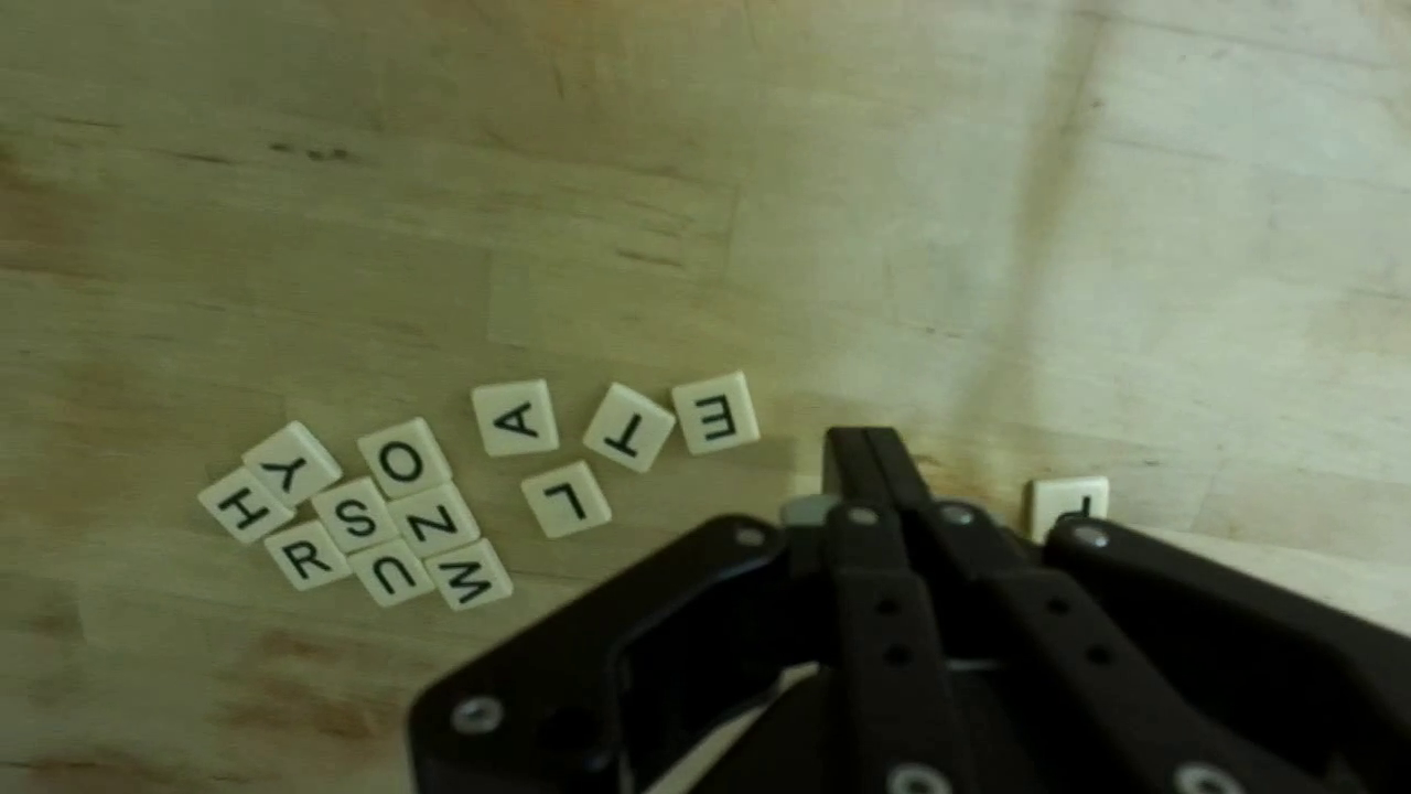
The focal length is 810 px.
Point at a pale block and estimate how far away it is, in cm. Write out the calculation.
Position in the image: (629, 428)
Opposite edges: (597, 411), (662, 447)
Size in pixels = sqrt((662 - 597)^2 + (447 - 411)^2) = 74 px
Physical size: about 1.9 cm
Distance = focal length * physical size / size in pixels = 810 * 1.9 / 74 = 20.8 cm
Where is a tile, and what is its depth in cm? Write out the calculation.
Position in the image: (291, 461)
Opposite edges: (271, 436), (312, 494)
Size in pixels = sqrt((312 - 271)^2 + (494 - 436)^2) = 71 px
Physical size: about 1.8 cm
Distance = focal length * physical size / size in pixels = 810 * 1.8 / 71 = 20.5 cm
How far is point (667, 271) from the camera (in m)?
0.19
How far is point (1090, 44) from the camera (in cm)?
17.0
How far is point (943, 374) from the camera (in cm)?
20.0
